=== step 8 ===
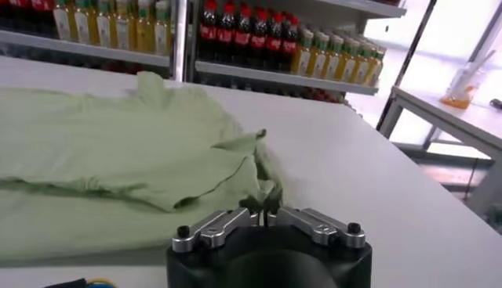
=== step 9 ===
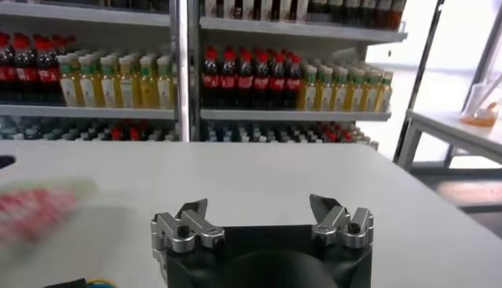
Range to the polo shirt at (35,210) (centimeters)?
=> Maybe 34.5 centimetres.
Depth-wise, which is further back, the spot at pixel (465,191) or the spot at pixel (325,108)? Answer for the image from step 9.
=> The spot at pixel (465,191) is more distant.
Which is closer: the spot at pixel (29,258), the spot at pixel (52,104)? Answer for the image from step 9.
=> The spot at pixel (29,258) is closest.
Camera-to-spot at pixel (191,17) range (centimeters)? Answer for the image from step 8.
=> Approximately 101.6 centimetres.
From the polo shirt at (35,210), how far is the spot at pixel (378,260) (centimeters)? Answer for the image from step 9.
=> Just about 44.6 centimetres.
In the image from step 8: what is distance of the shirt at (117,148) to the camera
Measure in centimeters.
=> Depth: 34.0 centimetres.
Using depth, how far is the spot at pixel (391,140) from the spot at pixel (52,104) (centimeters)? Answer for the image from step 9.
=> 204.6 centimetres
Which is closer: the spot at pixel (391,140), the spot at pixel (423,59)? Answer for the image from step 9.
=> It looks like the spot at pixel (423,59) is nearer.
